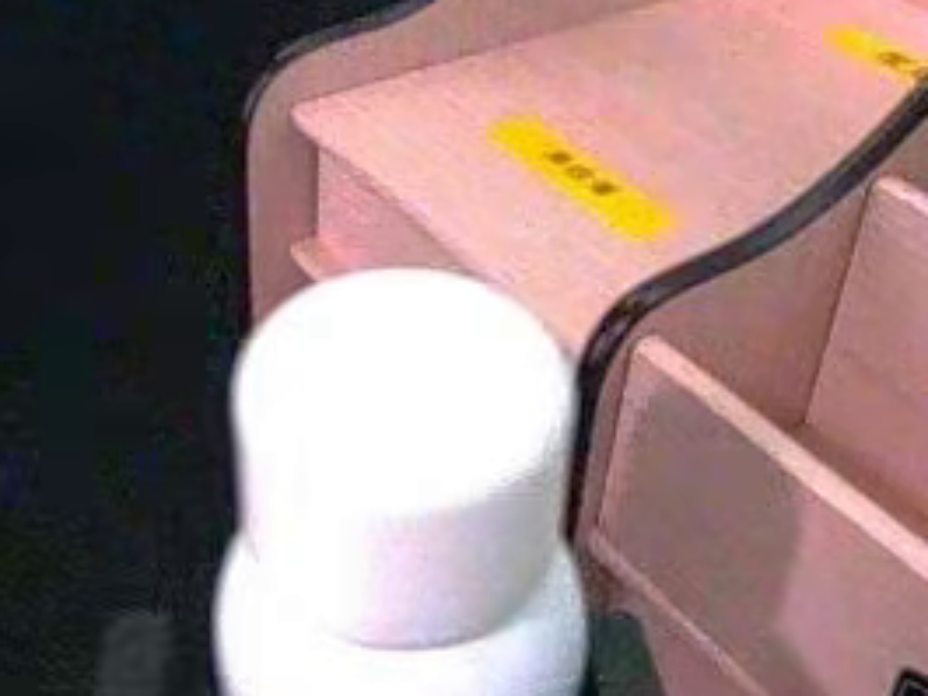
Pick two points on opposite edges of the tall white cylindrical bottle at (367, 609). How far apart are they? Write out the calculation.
Actual size ≈ 3.8 cm
Edges: (214, 617), (577, 599)
Apparent size = √((577 − 214)² + (617 − 599)²) = 363 px
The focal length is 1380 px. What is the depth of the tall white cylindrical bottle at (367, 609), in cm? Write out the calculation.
Distance = focal length × actual size / apparent size = 1380 × 3.8 / 363 = 14.4 cm
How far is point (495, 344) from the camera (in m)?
0.133
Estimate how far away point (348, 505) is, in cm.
12.3
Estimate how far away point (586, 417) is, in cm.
24.1
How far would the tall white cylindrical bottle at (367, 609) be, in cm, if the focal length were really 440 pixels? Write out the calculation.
Distance = focal length × actual size / apparent size = 440 × 3.8 / 363 = 4.6 cm
